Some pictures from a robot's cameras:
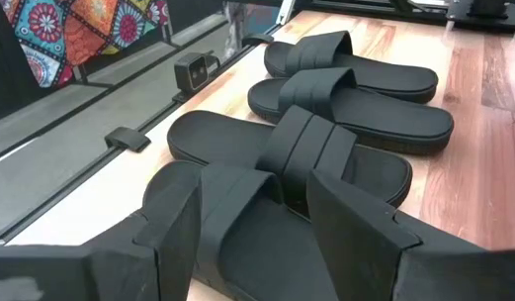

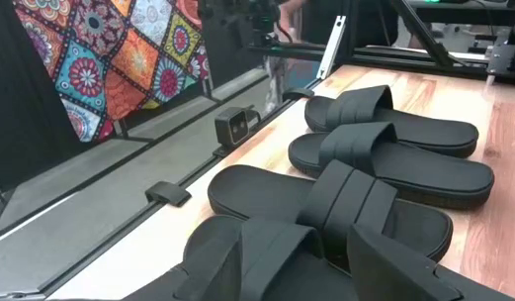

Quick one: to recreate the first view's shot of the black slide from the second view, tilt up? no
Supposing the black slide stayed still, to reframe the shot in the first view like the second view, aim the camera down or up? up
